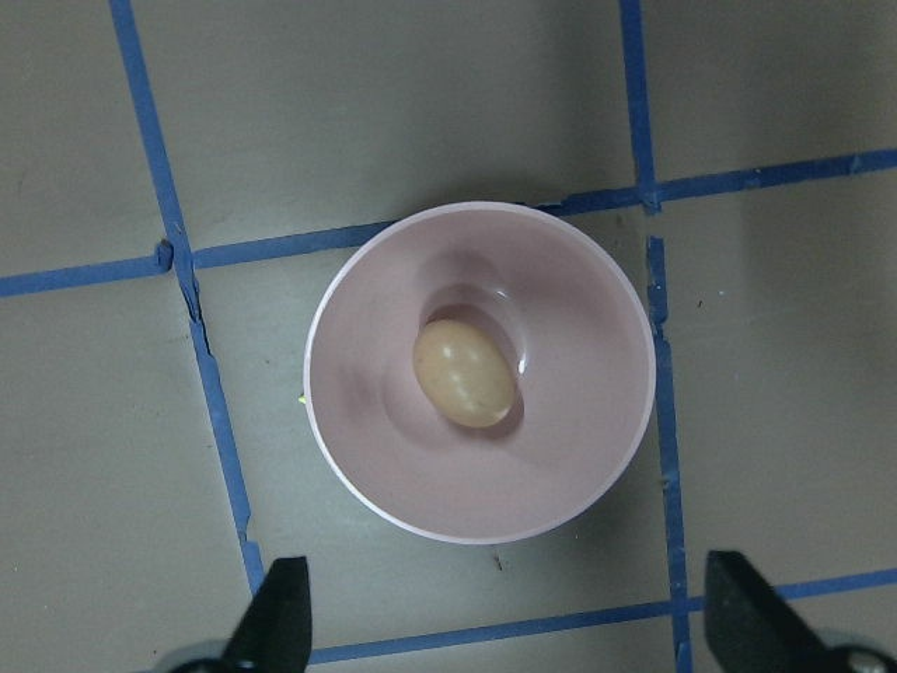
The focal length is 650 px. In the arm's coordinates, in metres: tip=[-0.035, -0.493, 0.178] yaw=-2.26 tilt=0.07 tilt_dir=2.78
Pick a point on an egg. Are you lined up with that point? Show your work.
Egg: at (463, 372)
Going straight down, the gripper lands at: (472, 402)
Offset right in the picture ≈ -0.004 m
Offset up in the picture ≈ 0.015 m
Picture right, in the arm's axes = (cos(yaw), sin(yaw)) = (cos(-2.26), sin(-2.26)) = (-0.636, -0.772)
Picture up, in the arm's axes = (-sin(yaw), cos(yaw)) = (0.772, -0.636)
Move = offset right * picture right + offset up * picture up = -0.004 * (-0.636, -0.772) + 0.015 * (0.772, -0.636) = (0.014, -0.006) m
New position = tip + move = (-0.035, -0.493) + (0.014, -0.006) = (-0.021, -0.499) m
Distance to move = sqrt(0.014^2 + (-0.006)^2) = 0.015 m
Lined up (within 0.02 m)? 0.015 < 0.02, so yes
